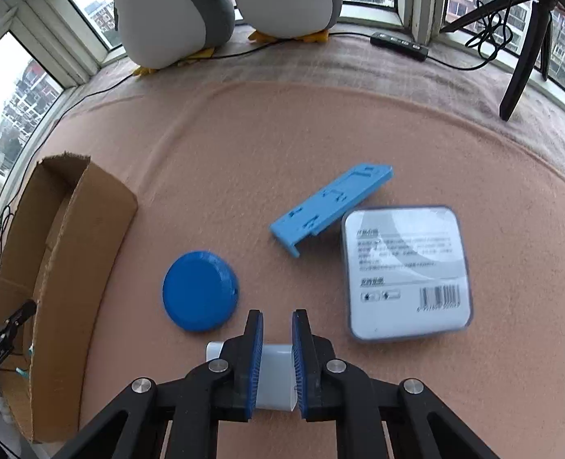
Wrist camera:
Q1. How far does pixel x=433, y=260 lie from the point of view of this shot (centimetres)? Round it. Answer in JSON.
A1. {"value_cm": 11}

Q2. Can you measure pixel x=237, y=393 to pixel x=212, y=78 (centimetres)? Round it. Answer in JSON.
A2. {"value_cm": 30}

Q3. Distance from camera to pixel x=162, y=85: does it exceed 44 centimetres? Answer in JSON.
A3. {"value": false}

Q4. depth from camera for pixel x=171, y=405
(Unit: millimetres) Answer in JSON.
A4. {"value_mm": 56}

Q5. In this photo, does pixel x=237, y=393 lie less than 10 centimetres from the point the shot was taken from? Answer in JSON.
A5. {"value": true}

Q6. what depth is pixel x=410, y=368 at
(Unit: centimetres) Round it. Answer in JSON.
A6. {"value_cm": 11}

